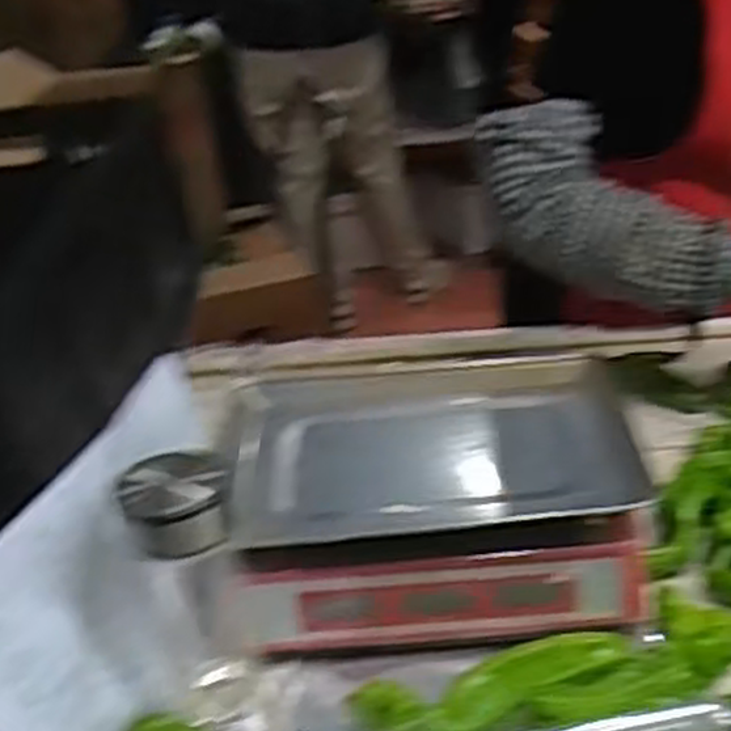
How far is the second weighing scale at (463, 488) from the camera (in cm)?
86.9
